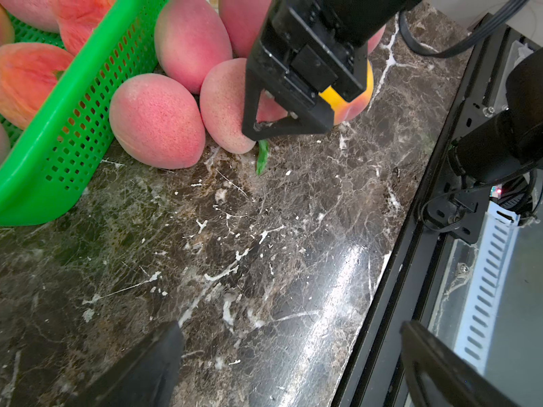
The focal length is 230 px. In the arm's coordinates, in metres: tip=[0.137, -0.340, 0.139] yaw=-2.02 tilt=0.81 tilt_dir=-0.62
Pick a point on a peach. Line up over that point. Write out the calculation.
Peach: pixel (157, 124)
Spot straight below the gripper: (265, 304)
Error right in the image ≈ -0.096 m
Error up in the image ≈ 0.130 m
Image right, in the arm's axes = (cos(yaw), sin(yaw)) = (cos(-2.02), sin(-2.02)) = (-0.434, -0.901)
Image up, in the arm's axes = (-sin(yaw), cos(yaw)) = (0.901, -0.434)
Move = error right * image right + error up * image up = -0.096 * (-0.434, -0.901) + 0.130 * (0.901, -0.434) = (0.159, 0.030) m
Target = tip + move = (0.137, -0.340) + (0.159, 0.030) = (0.296, -0.310) m
Distance to move = sqrt(0.159^2 + 0.030^2) = 0.162 m
Already lined up (within 0.02 m)? 0.162 >= 0.02, so no
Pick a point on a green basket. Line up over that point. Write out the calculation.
Green basket: pixel (37, 185)
Spot straight below the gripper: (265, 304)
Error right in the image ≈ -0.166 m
Error up in the image ≈ 0.078 m
Image right, in the arm's axes = (cos(yaw), sin(yaw)) = (cos(-2.02), sin(-2.02)) = (-0.434, -0.901)
Image up, in the arm's axes = (-sin(yaw), cos(yaw)) = (0.901, -0.434)
Move = error right * image right + error up * image up = -0.166 * (-0.434, -0.901) + 0.078 * (0.901, -0.434) = (0.142, 0.116) m
Target = tip + move = (0.137, -0.340) + (0.142, 0.116) = (0.279, -0.224) m
Distance to move = sqrt(0.142^2 + 0.116^2) = 0.183 m
Already lined up (within 0.02 m)? 0.183 >= 0.02, so no
